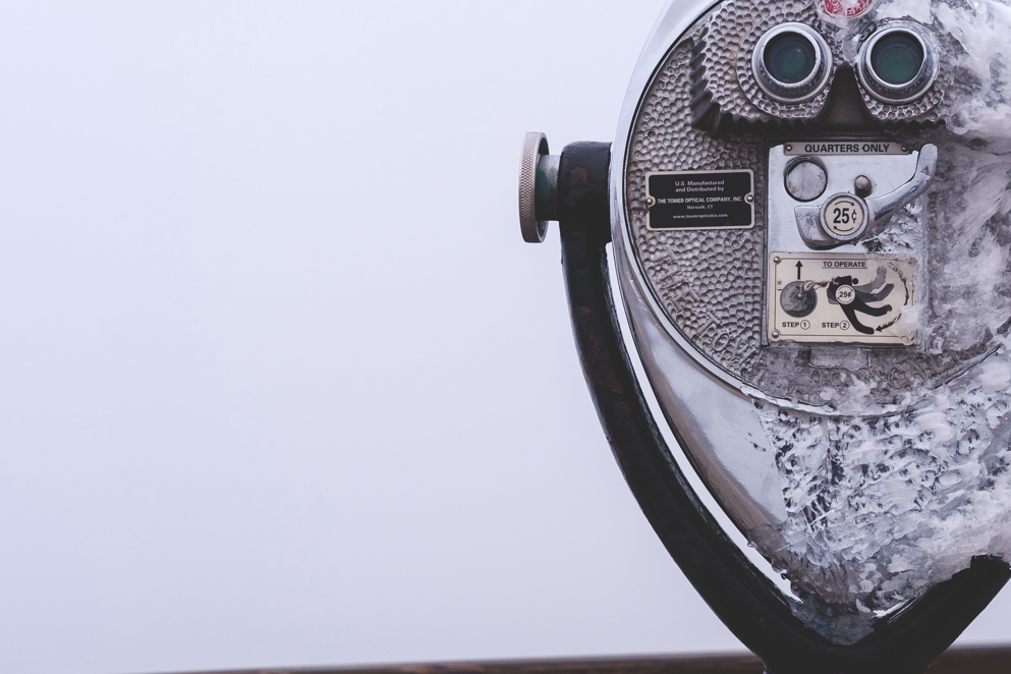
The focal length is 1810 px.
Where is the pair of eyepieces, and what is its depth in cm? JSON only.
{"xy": [875, 70], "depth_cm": 147.5}
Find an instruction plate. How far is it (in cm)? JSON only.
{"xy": [842, 299], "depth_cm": 148.0}
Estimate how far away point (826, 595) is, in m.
1.520
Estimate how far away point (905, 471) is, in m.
1.474
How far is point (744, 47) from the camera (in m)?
1.495
